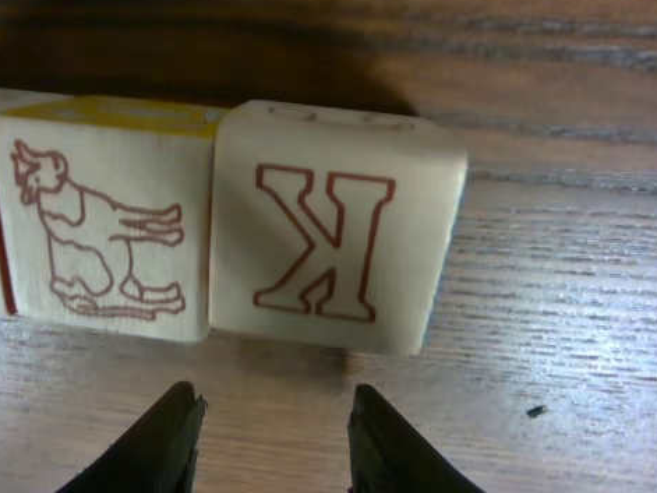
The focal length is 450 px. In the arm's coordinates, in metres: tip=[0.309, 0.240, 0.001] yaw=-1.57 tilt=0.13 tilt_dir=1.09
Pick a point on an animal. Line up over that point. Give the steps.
Animal: at (94, 226)
Where the gripper would land: (275, 375)
Gap right in the picture ≈ -0.022 m
Gap up in the picture ≈ 0.046 m
Picture right, in the arm's axes = (cos(yaw), sin(yaw)) = (cos(-1.57), sin(-1.57)) = (0.001, -1.000)
Picture up, in the arm's axes = (-sin(yaw), cos(yaw)) = (1.000, 0.001)
Move = gap right × picture right + gap up × picture up = -0.022 × (0.001, -1.000) + 0.046 × (1.000, 0.001) = (0.046, 0.022) m
Goal = tip + move = (0.309, 0.240) + (0.046, 0.022) = (0.355, 0.262) m
Distance to move = √(0.046² + 0.022²) = 0.051 m
Lined up before moving (within 0.02 m)? 0.051 ≥ 0.02, so no
